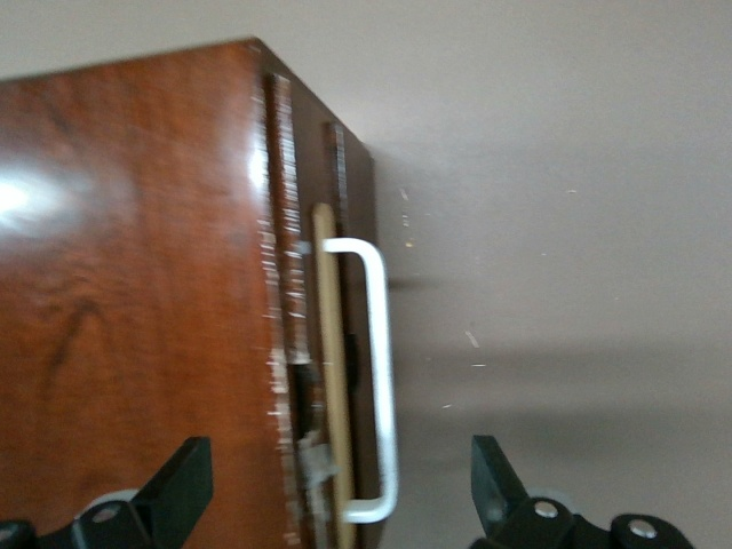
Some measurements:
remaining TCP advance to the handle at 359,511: 8cm
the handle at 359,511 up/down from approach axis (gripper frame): 8cm down
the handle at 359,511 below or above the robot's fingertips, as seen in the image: below
